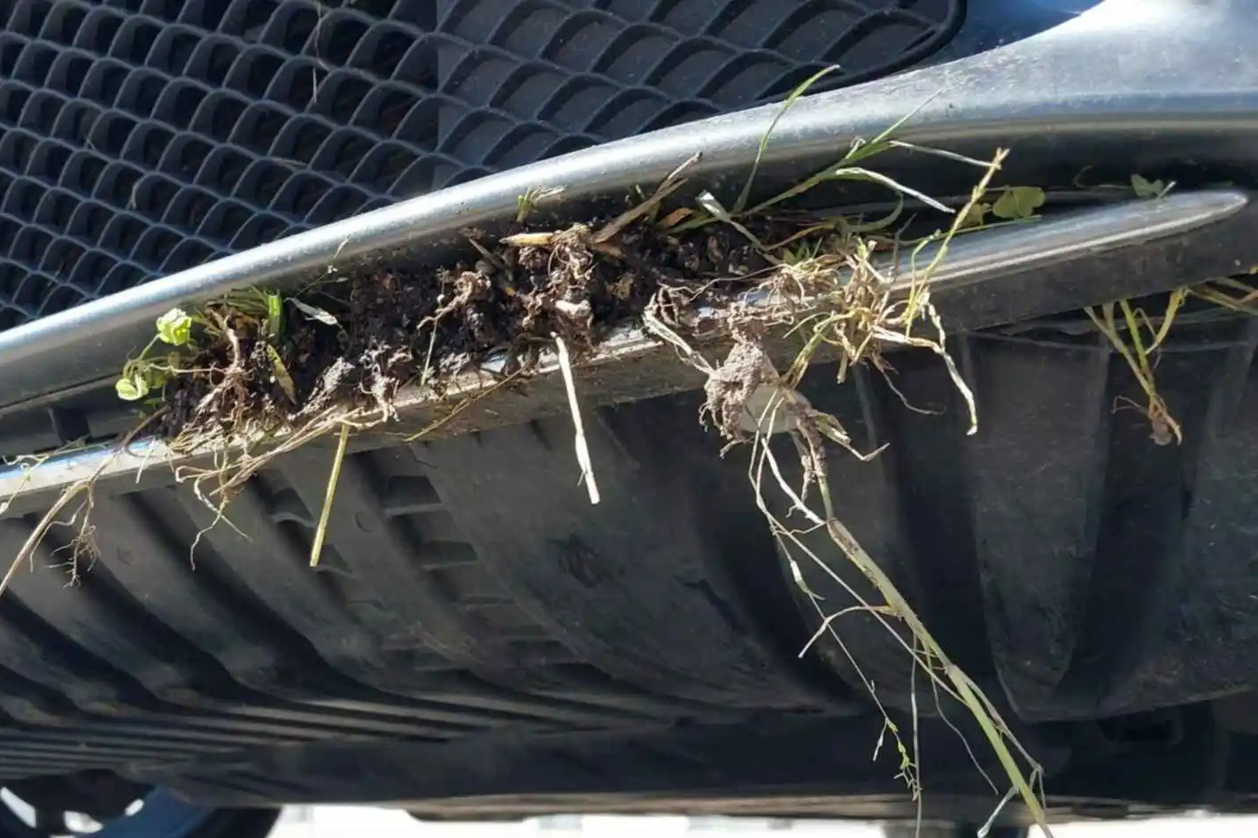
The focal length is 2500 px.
Q: How long would a straight line from the clump of dirt @ (432,328) to the surface at (213,465) be? Roughly is fine. Don't use digits.
A: Sixteen centimetres
Q: Please report the distance between the lens and the clump of dirt. Roughly is fine. Don't use digits.
A: One hundred thirty-five centimetres
Q: Which object lies further away from the lens, the surface at (213,465) or the surface at (1090,50)?
A: The surface at (213,465)
